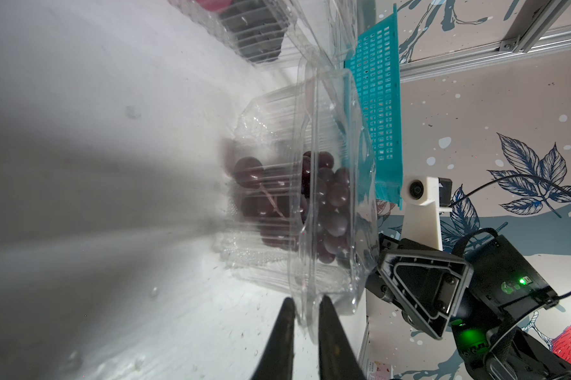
Figure out the three-component gripper-frame offset to the container @ (x=234, y=20). I need it in cm. Roughly is fine. Left: 4cm; up: 11cm; forward: 8cm
Left of the end effector or right of it, where's the turquoise basket @ (x=372, y=64)? Right
what's the forward distance to the turquoise basket @ (x=372, y=64) from the fingertips along the gripper's pointing direction
I need it in cm. Roughly is fine. Around 40cm
